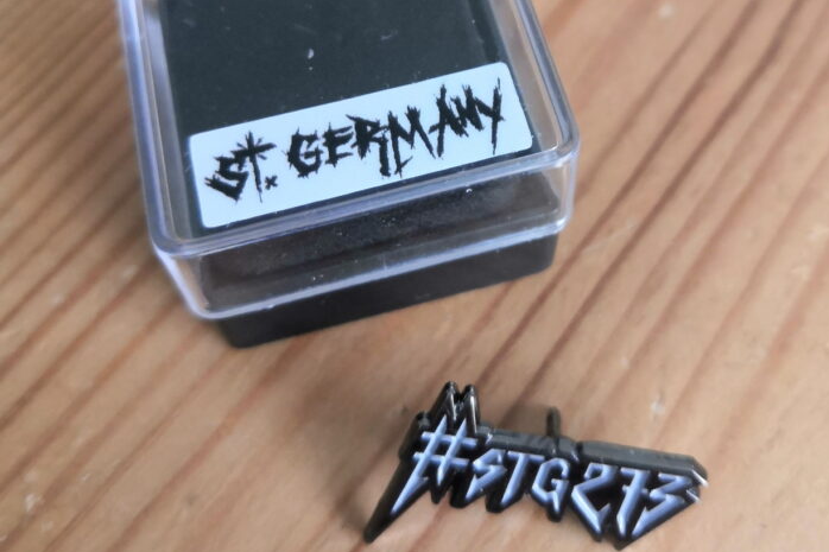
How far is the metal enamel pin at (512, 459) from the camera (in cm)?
10.3
